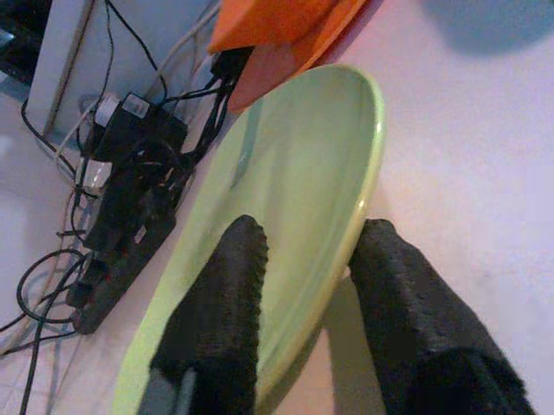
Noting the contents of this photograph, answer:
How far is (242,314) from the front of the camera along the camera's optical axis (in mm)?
64

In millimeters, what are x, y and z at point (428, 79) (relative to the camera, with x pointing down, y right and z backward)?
(-57, 64, -144)

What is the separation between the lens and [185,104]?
539 millimetres

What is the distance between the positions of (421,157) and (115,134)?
47.8 cm

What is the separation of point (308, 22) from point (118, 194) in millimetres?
268

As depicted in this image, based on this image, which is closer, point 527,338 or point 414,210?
point 527,338

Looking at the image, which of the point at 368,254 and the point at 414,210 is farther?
the point at 414,210

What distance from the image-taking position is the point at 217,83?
1.568 feet

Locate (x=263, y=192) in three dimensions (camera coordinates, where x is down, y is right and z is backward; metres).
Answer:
(-0.012, -0.007, -0.197)

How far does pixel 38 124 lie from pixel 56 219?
17.3cm

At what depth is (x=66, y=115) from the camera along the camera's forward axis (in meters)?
0.60

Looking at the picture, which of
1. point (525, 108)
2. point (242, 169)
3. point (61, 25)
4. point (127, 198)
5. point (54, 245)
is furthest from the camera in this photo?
point (54, 245)

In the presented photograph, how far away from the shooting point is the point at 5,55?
547 millimetres

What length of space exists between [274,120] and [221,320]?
180 mm

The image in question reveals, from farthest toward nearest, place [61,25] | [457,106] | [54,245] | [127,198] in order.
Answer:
1. [54,245]
2. [61,25]
3. [127,198]
4. [457,106]

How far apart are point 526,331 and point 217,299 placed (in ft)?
0.23

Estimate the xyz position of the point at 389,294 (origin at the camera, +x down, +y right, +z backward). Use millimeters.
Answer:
(16, 23, -70)

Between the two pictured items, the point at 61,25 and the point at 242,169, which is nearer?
the point at 242,169

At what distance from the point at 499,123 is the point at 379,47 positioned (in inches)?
3.99

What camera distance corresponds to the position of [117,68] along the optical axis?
0.52 m

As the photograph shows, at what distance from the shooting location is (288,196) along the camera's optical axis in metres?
0.17

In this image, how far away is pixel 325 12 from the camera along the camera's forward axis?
253 millimetres

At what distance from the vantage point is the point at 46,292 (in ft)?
1.67
